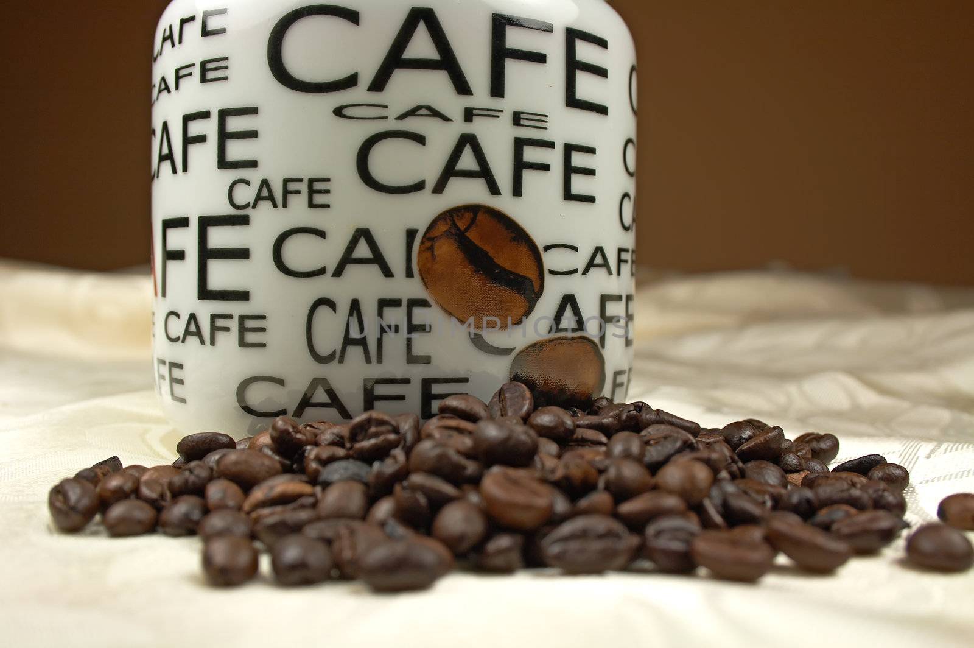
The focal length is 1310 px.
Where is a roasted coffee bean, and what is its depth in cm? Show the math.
Position in the image: (589, 545)
Endpoints: (542, 548), (638, 542)
Apparent size = √((638 - 542)² + (548 - 542)²) = 96 px
Real size ≈ 1.2 cm
Depth = focal length · real size / apparent size = 1310 · 1.2 / 96 = 16.4 cm
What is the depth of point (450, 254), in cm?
19.0
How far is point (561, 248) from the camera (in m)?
0.196
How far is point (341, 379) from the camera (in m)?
0.191
